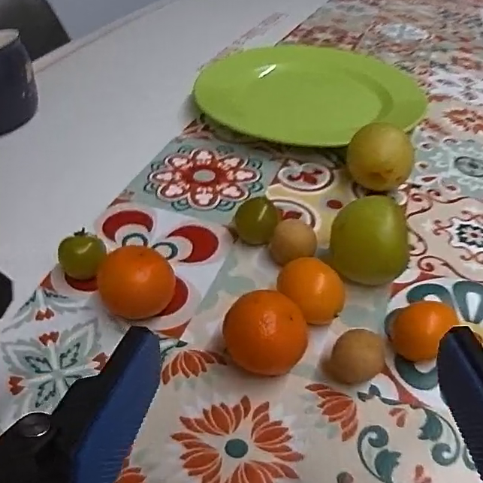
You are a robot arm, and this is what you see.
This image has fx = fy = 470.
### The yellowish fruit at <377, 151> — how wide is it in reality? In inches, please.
1.8

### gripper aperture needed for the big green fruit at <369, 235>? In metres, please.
0.042

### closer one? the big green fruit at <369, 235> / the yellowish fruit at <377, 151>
big green fruit

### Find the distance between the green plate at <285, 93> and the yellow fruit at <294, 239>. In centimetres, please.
22.5

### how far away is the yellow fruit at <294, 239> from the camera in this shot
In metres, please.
0.262

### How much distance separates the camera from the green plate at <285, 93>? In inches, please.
17.6

